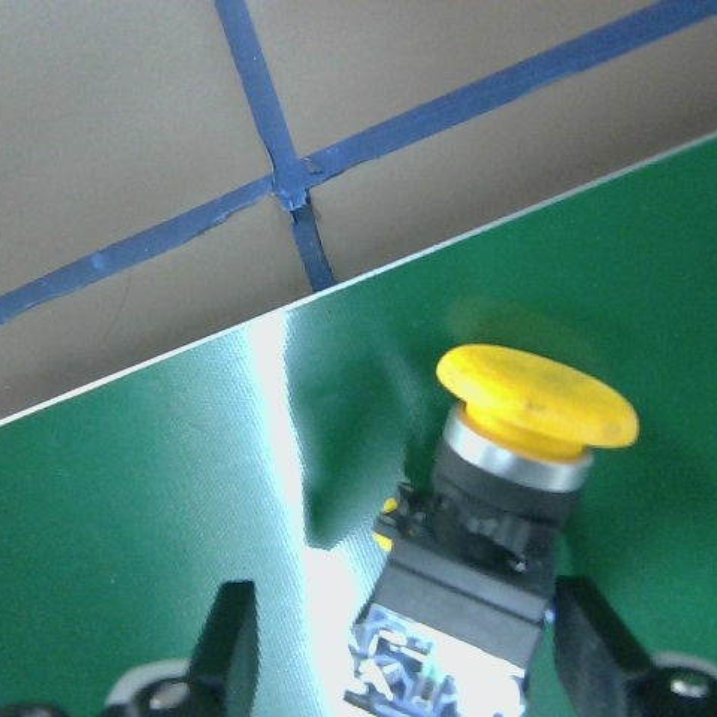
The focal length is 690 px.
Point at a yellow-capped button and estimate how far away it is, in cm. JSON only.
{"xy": [532, 404], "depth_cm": 13.6}
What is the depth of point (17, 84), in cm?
25.1
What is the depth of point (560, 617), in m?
0.142
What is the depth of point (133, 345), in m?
0.251
